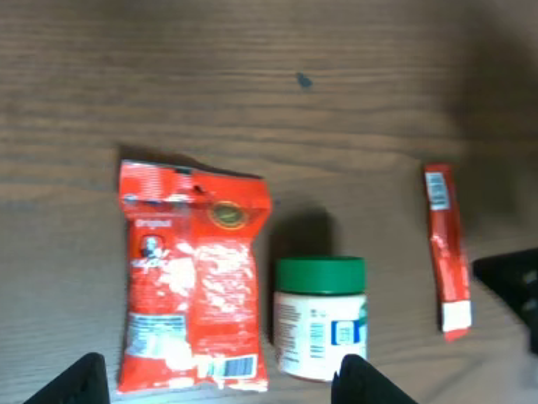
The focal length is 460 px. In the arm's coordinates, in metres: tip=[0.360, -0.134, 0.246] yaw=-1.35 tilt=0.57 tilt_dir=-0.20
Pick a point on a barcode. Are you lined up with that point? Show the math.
Barcode: pixel (439, 197)
Where the gripper would land: (130, 284)
Offset right in the picture ≈ 0.272 m
Offset up in the picture ≈ 0.073 m
Picture right, in the arm's axes = (cos(yaw), sin(yaw)) = (cos(-1.35), sin(-1.35)) = (0.219, -0.976)
Picture up, in the arm's axes = (-sin(yaw), cos(yaw)) = (0.976, 0.219)
Move = offset right · picture right + offset up · picture up = 0.272 · (0.219, -0.976) + 0.073 · (0.976, 0.219) = (0.131, -0.249) m
Target = tip + move = (0.360, -0.134) + (0.131, -0.249) = (0.491, -0.383) m
Distance to move = √(0.131² + (-0.249)²) = 0.281 m
Lined up (within 0.02 m)? 0.281 ≥ 0.02, so no
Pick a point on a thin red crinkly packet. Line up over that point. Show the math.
Thin red crinkly packet: pixel (196, 211)
Where the gripper would land: (130, 284)
Offset right in the picture ≈ 0.046 m
Offset up in the picture ≈ 0.052 m
Picture right, in the arm's axes = (cos(yaw), sin(yaw)) = (cos(-1.35), sin(-1.35)) = (0.219, -0.976)
Picture up, in the arm's axes = (-sin(yaw), cos(yaw)) = (0.976, 0.219)
Move = offset right · picture right + offset up · picture up = 0.046 · (0.219, -0.976) + 0.052 · (0.976, 0.219) = (0.061, -0.034) m
Target = tip + move = (0.360, -0.134) + (0.061, -0.034) = (0.421, -0.168) m
Distance to move = √(0.061² + (-0.034)²) = 0.070 m
Lined up already (within 0.02 m)? 0.070 ≥ 0.02, so no
